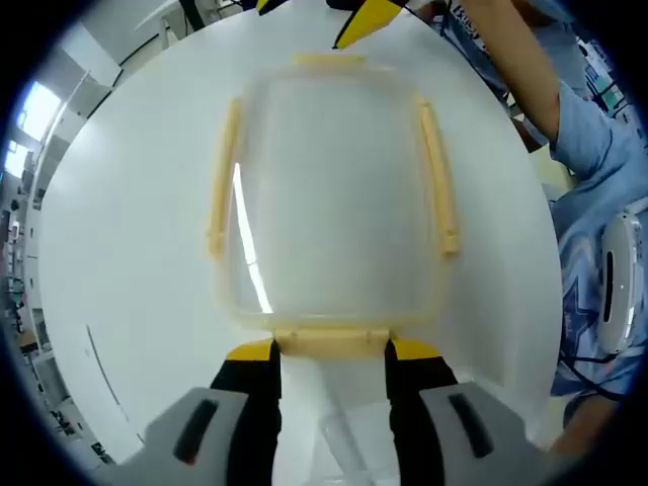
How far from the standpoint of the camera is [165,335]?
0.396 feet

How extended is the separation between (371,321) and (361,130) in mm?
127

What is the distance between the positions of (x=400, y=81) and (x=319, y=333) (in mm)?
202

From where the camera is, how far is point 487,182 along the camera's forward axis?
129 mm

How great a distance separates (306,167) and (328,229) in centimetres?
4.3

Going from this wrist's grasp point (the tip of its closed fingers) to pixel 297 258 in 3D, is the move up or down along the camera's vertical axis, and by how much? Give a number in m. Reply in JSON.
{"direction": "up", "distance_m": 0.041}

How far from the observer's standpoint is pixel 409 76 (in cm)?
14.1

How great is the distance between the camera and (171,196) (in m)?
0.13

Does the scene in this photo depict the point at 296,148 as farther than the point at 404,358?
Yes

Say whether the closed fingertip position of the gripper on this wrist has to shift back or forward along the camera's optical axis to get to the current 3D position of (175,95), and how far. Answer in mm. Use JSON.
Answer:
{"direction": "forward", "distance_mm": 23}

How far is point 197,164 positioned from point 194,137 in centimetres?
3.1

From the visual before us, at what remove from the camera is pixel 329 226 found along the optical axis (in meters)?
0.13

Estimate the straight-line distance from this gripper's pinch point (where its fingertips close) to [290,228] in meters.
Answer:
0.06

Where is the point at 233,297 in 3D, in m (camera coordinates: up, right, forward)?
(-0.035, -0.061, 0.124)

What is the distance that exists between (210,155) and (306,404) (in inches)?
7.60

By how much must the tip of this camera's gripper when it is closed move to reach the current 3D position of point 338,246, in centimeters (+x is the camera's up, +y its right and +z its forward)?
(4.8, 0.8, 0.1)

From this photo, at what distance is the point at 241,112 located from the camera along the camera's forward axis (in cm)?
13.9

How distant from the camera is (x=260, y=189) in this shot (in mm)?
131

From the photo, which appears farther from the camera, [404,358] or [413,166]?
[413,166]

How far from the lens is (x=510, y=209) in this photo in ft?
0.42

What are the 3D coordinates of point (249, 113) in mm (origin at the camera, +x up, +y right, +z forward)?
(101, -63, 138)

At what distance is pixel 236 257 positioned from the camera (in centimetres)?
12.6

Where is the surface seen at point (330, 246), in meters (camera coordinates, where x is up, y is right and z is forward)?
(-0.002, 0.000, 0.126)

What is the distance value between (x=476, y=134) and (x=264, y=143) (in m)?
0.17
